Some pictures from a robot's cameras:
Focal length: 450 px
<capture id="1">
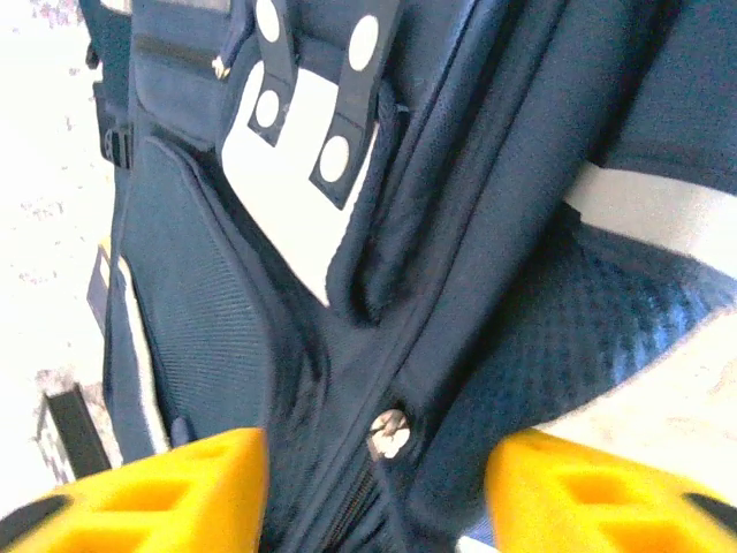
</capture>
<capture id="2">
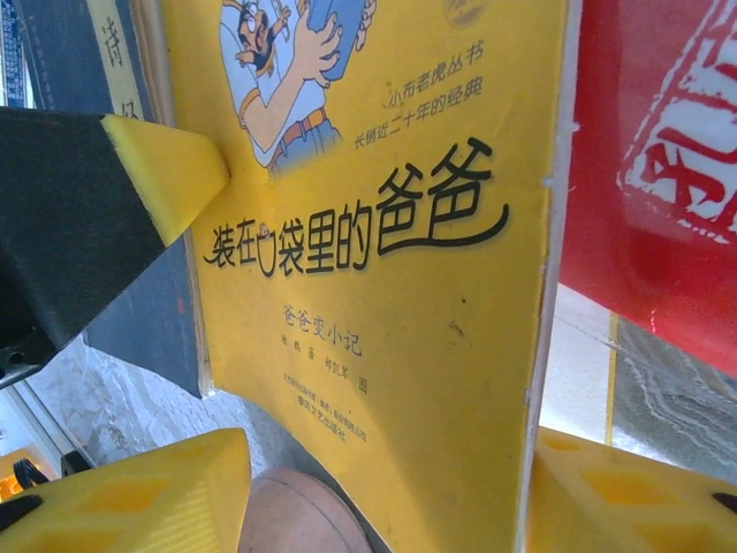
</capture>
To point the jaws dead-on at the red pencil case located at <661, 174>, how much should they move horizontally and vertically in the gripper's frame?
Adjust 2.0in to the right and 2.1in up.
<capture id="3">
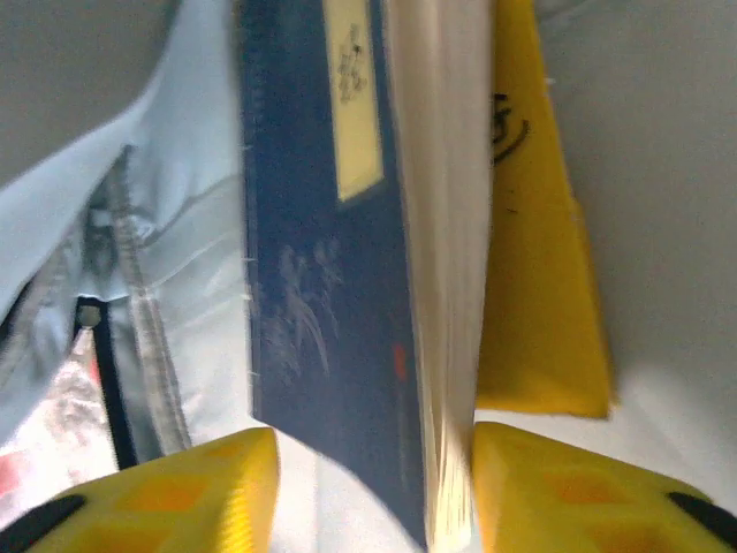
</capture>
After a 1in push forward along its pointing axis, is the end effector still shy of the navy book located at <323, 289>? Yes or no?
Yes.
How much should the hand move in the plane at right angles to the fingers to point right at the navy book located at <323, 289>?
Slide 0.6in to the left and 0.4in up.
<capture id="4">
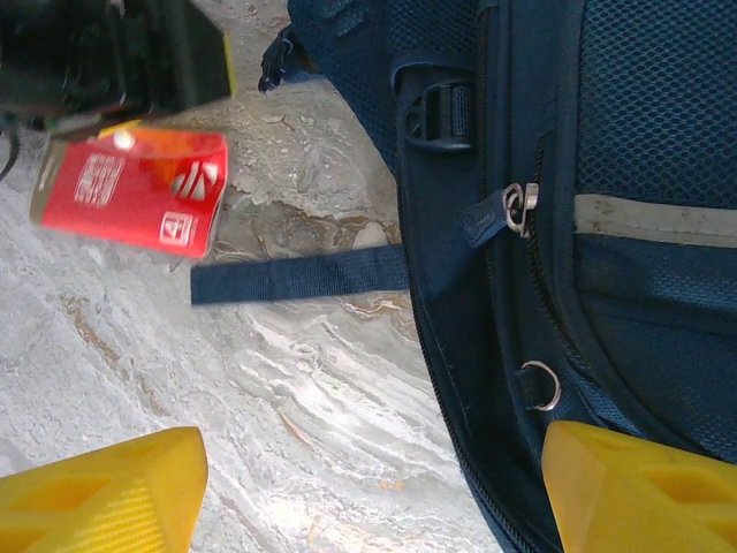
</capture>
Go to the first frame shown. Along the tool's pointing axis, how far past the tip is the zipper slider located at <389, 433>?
About 0.4in.
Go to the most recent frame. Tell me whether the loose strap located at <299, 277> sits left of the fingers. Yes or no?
Yes.
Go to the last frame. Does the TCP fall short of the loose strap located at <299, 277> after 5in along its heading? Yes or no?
Yes.
